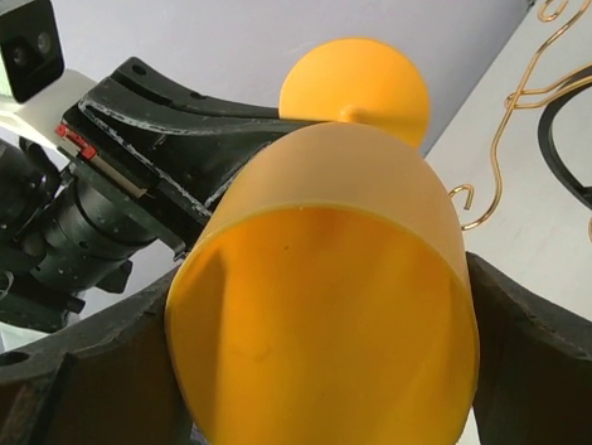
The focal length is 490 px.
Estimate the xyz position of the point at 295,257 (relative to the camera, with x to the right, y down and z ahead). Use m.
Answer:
(0.000, 0.010, 0.137)

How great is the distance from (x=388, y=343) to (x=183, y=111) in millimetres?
177

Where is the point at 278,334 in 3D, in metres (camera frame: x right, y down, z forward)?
(-0.004, 0.029, 0.130)

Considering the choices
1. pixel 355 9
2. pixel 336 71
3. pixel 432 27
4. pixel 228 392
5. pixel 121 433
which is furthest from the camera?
pixel 432 27

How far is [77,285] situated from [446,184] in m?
0.58

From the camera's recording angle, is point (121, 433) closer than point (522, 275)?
Yes

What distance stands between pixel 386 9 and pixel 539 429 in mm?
812

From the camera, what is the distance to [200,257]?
0.371 ft

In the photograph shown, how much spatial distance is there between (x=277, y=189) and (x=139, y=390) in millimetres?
44

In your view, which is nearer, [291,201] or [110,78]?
[291,201]

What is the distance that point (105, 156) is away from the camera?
0.24 m

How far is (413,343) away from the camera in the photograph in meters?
0.12

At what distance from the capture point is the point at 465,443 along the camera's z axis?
0.54 metres

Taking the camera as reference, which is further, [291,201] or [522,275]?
[522,275]

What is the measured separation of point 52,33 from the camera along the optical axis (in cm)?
24.9

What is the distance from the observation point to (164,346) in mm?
102

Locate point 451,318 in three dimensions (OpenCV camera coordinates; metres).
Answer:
(0.035, 0.021, 0.108)

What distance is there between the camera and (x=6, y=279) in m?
0.34

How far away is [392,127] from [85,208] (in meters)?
0.17

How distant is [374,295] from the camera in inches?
5.12

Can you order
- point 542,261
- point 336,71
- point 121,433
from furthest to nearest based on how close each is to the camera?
1. point 542,261
2. point 336,71
3. point 121,433

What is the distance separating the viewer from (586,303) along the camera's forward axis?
20.23 inches

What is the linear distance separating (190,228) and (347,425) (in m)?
0.17
